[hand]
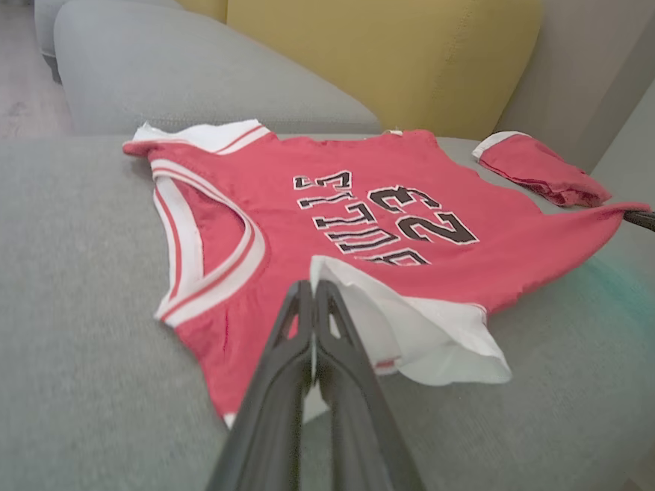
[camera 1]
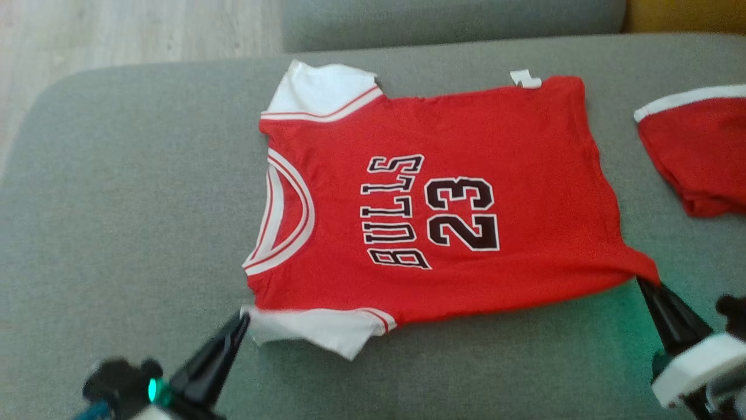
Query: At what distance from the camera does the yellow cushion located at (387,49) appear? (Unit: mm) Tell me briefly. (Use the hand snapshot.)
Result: Around 856 millimeters.
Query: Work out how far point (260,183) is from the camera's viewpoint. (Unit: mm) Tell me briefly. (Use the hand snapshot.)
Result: About 336 millimeters from the camera.
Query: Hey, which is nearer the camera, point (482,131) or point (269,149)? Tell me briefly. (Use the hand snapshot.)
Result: Closer: point (269,149)
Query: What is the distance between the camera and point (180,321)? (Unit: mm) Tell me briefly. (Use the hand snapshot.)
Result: Around 196 millimeters.
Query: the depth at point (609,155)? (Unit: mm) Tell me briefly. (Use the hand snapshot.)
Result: About 999 millimeters.
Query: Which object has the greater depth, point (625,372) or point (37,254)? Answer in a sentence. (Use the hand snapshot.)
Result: I think point (625,372).
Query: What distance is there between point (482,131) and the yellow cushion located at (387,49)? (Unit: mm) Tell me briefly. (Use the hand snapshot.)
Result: Around 320 millimeters.
